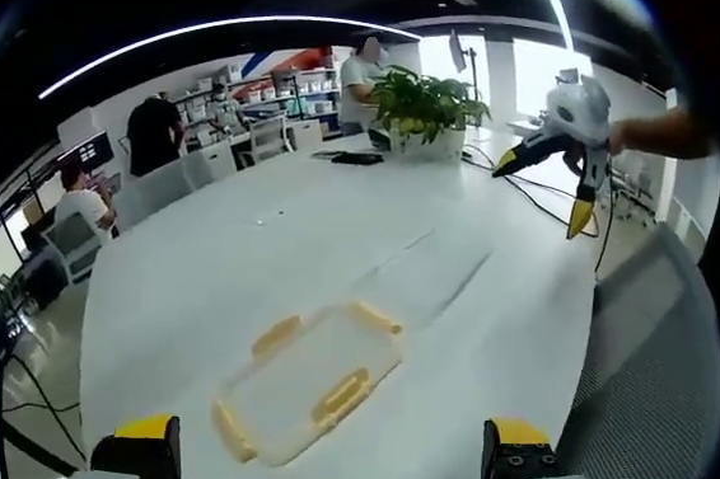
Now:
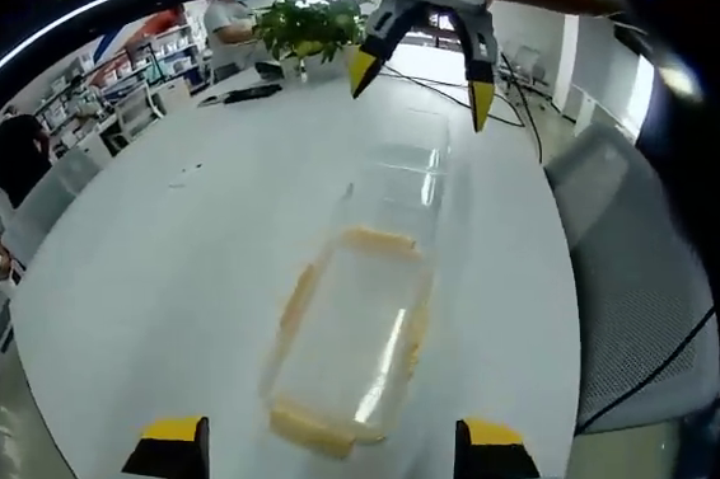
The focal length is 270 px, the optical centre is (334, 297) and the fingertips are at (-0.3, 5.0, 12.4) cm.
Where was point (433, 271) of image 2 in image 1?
[402, 356]
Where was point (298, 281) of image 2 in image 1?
[276, 325]
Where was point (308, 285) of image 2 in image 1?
[290, 332]
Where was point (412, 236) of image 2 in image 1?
[399, 323]
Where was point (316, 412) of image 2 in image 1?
[242, 425]
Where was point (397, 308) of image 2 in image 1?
[350, 374]
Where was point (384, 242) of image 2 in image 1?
[373, 320]
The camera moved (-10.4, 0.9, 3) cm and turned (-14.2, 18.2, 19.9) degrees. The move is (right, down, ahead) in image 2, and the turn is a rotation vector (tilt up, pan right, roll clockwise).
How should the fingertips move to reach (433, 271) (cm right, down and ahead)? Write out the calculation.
In image 1: (402, 356)
Lens distortion: small
With the camera's turn undone = (402, 356) rotated by (14.2, -18.2, -19.9) degrees = (320, 277)
Shift in x = 320 - 433 = -113 px
Pixels from centre = 320 - 334 = -14 px
Depth = (focal length * move right - pixels from centre * move ahead) / shift = (270 * (-10.4) - (-14) * 3) / (-113) = (-2808 - (-42)) / (-113) = -2766 / (-113) = 24.5 cm
Right of the camera ~ 9.5 cm
Down from the camera ~ -2.6 cm
Offset = (right, down, depth) - fingertips = (9.5, -2.6, 24.5) - (-0.3, 5.0, 12.4) = (9.8, -7.6, 12.1) cm
Between the fingers? no
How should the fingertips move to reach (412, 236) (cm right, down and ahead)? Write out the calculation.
In image 1: (399, 323)
Lens distortion: small
With the camera's turn undone = (399, 323) rotated by (14.2, -18.2, -19.9) degrees = (307, 248)
Shift in x = 307 - 412 = -105 px
Pixels from centre = 307 - 334 = -27 px
Depth = (focal length * move right - pixels from centre * move ahead) / shift = (270 * (-10.4) - (-27) * 3) / (-105) = (-2808 - (-81)) / (-105) = -2727 / (-105) = 26.0 cm
Right of the camera ~ 8.0 cm
Down from the camera ~ -6.2 cm
Offset = (right, down, depth) - fingertips = (8.0, -6.2, 26.0) - (-0.3, 5.0, 12.4) = (8.3, -11.2, 13.6) cm
Between the fingers? no
